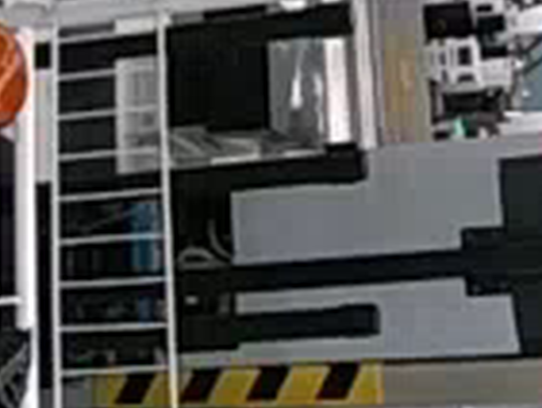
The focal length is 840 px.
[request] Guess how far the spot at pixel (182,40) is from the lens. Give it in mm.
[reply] 1775 mm
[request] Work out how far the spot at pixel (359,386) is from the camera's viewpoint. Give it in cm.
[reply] 207.9 cm
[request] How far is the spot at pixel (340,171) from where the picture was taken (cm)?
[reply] 166.7 cm
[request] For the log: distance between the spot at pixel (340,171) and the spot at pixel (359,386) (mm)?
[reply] 659 mm
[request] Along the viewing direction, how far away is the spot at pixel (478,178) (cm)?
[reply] 207.3 cm
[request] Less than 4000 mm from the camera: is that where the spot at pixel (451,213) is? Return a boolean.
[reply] true
